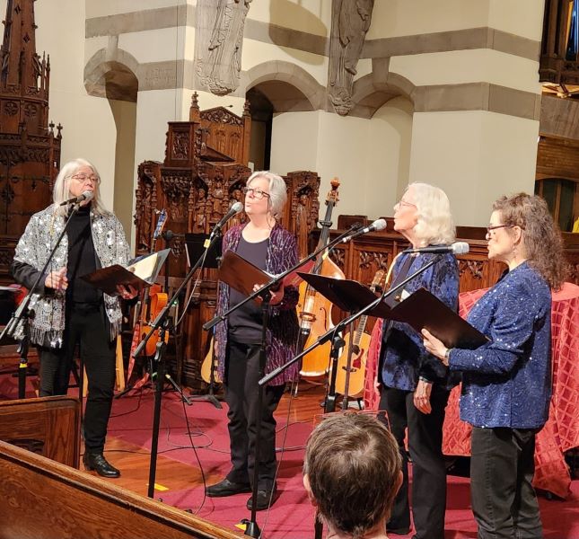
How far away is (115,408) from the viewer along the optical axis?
6742 mm

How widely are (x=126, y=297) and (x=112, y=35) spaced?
22.1 ft

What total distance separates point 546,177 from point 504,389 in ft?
36.0

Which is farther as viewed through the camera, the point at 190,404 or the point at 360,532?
the point at 190,404

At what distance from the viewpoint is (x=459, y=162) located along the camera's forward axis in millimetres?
10773

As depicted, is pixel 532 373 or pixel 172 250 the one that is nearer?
pixel 532 373

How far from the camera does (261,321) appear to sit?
4402 millimetres

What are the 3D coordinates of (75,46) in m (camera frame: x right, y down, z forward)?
(-2.53, -2.64, 10.59)

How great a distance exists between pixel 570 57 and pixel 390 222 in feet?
10.8

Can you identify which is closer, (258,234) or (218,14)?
(258,234)

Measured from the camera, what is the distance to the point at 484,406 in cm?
330

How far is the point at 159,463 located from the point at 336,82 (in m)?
7.25

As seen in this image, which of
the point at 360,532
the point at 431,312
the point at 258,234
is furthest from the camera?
the point at 258,234

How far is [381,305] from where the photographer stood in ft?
10.8

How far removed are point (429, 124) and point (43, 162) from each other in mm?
4781

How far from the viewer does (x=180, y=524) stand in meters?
2.06

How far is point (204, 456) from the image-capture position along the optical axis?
18.1 ft

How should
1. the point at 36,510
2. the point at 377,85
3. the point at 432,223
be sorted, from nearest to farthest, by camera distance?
the point at 36,510 → the point at 432,223 → the point at 377,85

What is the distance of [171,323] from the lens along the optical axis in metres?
4.02

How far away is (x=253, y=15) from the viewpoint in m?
10.4

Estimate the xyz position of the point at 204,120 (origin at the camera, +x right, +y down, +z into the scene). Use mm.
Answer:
(-902, -1572, 9461)

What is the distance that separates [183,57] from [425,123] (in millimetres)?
3208

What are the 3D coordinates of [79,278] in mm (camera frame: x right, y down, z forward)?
(-1060, 43, 4512)
